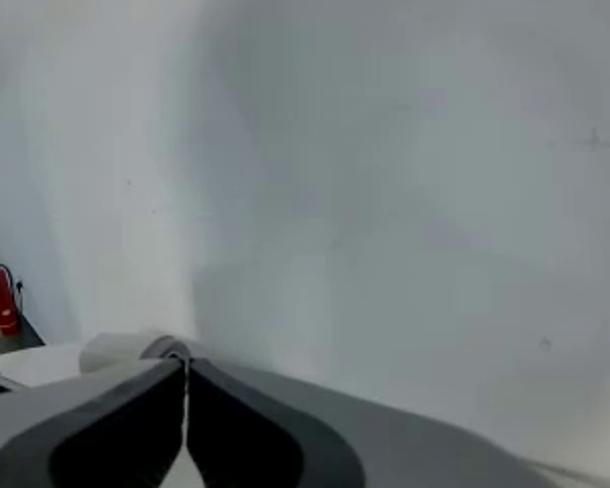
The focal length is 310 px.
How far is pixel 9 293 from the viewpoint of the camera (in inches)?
51.69

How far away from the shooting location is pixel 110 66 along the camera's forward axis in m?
0.345

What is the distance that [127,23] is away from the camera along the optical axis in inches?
12.04

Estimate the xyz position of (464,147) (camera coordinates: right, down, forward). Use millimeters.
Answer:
(116, -65, 218)

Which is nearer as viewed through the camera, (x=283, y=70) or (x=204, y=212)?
(x=283, y=70)

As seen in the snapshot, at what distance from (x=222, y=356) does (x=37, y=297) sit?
3.974 ft

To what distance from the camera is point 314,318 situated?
0.324 meters

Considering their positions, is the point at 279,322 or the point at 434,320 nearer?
the point at 434,320

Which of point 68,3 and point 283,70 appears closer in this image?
point 283,70

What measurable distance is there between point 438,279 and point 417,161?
9.3 centimetres

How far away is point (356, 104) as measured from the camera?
23.9cm

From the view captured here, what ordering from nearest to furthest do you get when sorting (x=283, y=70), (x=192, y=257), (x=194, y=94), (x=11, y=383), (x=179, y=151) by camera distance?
(x=11, y=383) < (x=283, y=70) < (x=194, y=94) < (x=179, y=151) < (x=192, y=257)

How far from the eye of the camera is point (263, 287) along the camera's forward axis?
1.124ft

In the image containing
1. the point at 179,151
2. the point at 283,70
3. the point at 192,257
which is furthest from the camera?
the point at 192,257

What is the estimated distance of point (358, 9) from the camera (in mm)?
209

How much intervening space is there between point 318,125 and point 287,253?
0.127 metres

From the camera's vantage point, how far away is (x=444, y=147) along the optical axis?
8.81 inches

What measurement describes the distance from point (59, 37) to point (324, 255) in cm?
63.4

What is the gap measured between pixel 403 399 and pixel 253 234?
8.86 inches

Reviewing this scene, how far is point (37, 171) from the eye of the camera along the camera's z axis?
0.613 metres

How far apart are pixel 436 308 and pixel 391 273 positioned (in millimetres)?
46

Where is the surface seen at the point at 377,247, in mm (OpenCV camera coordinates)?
(61, 3, 271)

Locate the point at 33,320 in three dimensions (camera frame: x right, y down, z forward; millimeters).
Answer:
(-1447, 481, 1245)
